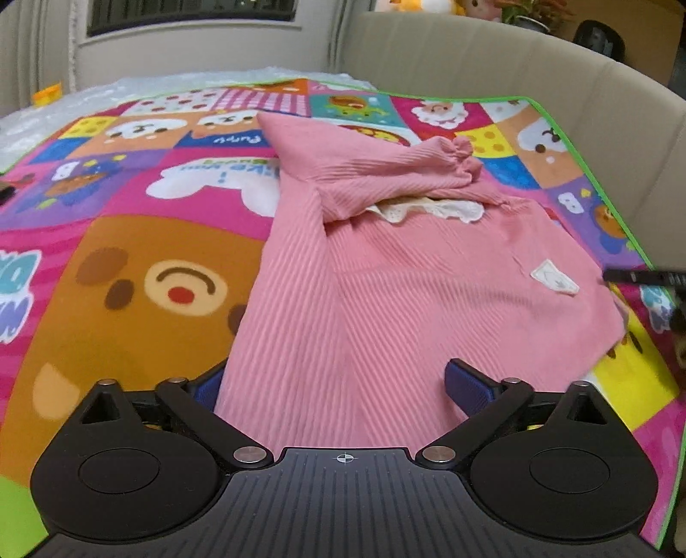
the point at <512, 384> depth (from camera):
3 inches
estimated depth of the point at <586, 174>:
16 inches
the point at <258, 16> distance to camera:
54 inches
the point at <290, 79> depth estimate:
27 inches
